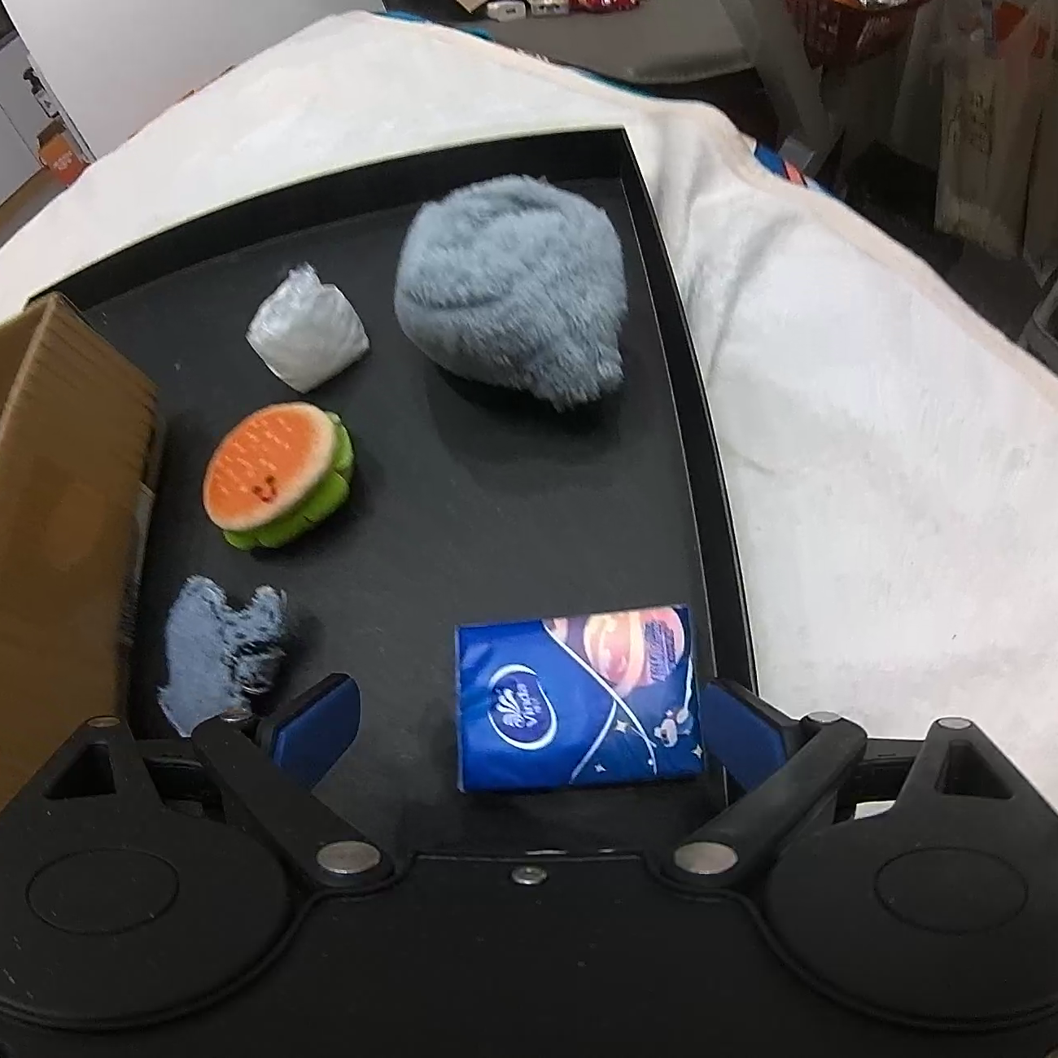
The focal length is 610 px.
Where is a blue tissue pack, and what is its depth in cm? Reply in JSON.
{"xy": [578, 699], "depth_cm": 17.2}
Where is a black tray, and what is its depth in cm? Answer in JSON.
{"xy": [684, 343], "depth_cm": 20.7}
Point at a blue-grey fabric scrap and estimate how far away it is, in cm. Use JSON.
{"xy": [218, 642], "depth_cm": 19.0}
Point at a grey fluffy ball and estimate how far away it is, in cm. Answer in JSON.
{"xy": [512, 294], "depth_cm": 18.7}
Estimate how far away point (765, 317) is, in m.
0.239
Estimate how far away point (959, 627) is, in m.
0.177
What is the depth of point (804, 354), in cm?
22.9
